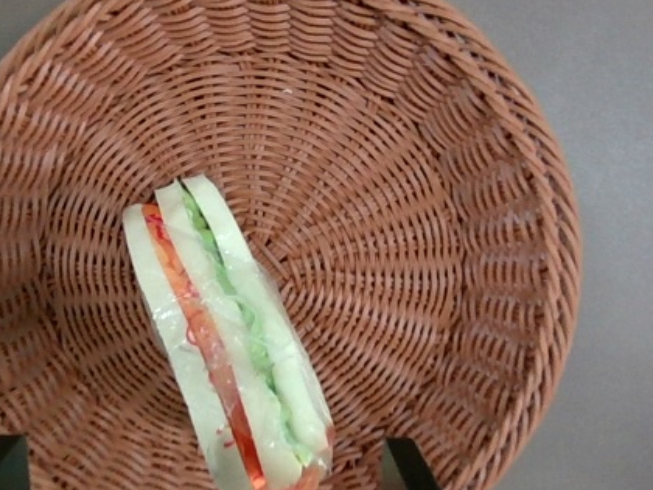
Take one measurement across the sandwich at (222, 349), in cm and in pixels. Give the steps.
True size ≈ 5.0 cm
Edge pixels: (173, 369), (290, 322)
Apparent size = √((290 - 173)² + (369 - 322)²) = 126 px
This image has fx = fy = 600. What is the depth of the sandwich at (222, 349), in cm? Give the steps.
Distance = focal length · true size / apparent size = 600 · 5.0 / 126 = 23.8 cm
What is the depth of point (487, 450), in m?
0.275
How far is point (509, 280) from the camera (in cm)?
28.2
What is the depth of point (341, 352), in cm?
31.4
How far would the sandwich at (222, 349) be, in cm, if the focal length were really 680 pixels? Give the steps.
Distance = focal length · true size / apparent size = 680 · 5.0 / 126 = 27.0 cm
